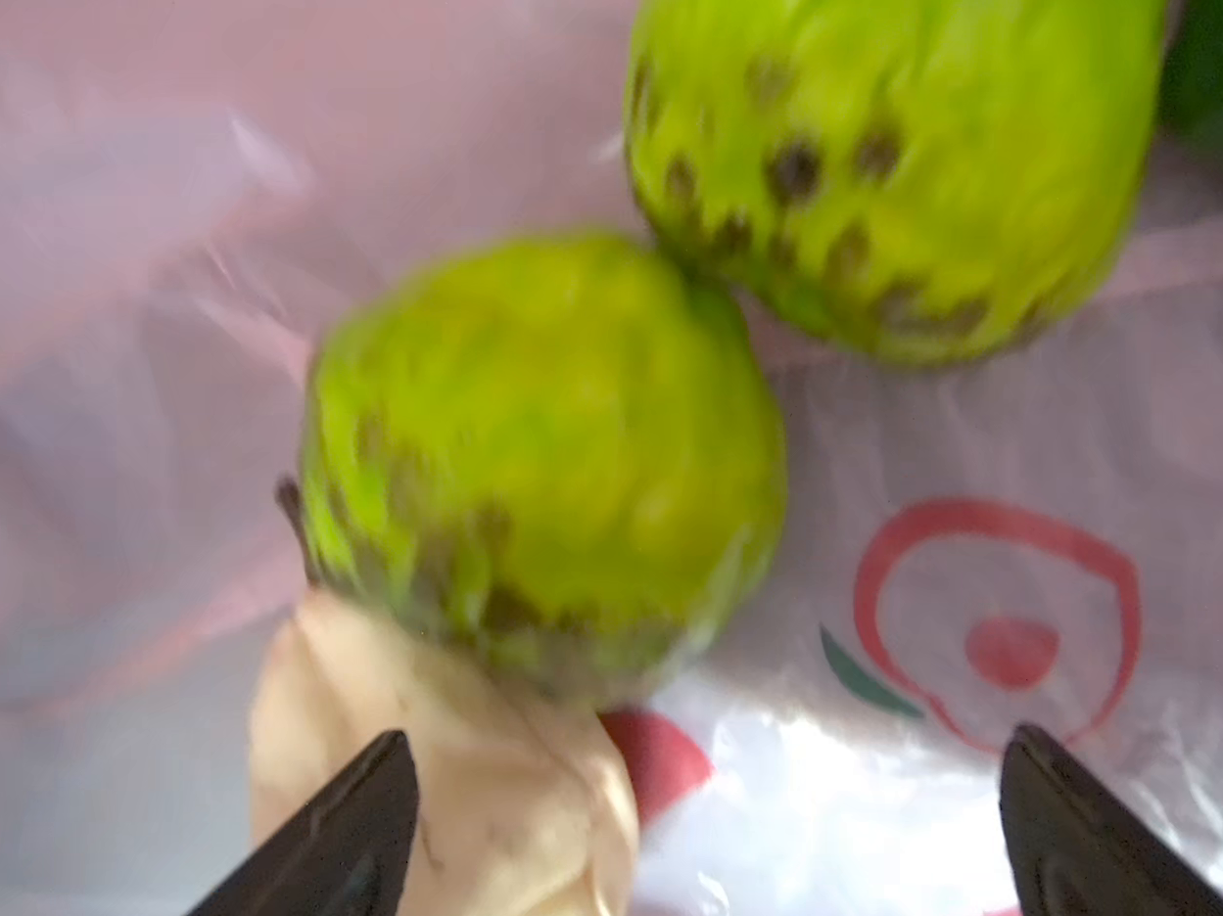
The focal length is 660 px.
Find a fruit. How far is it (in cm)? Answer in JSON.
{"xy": [891, 78], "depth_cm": 6.9}
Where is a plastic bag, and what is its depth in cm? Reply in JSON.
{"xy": [179, 70], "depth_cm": 21.3}
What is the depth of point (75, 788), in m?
0.236
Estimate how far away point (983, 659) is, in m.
0.125
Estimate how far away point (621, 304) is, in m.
0.094
